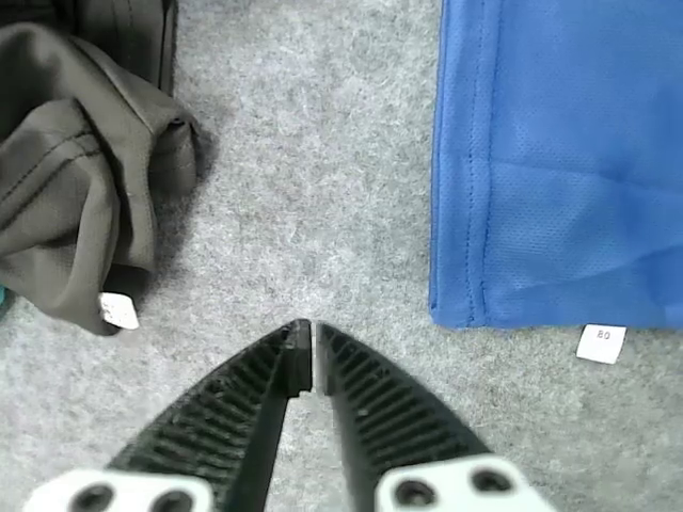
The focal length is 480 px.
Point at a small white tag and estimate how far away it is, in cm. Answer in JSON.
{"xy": [602, 344], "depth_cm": 18.7}
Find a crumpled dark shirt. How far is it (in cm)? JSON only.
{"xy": [76, 181], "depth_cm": 16.7}
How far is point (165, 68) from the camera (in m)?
0.182
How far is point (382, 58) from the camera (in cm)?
17.7
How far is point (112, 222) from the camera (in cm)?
16.6
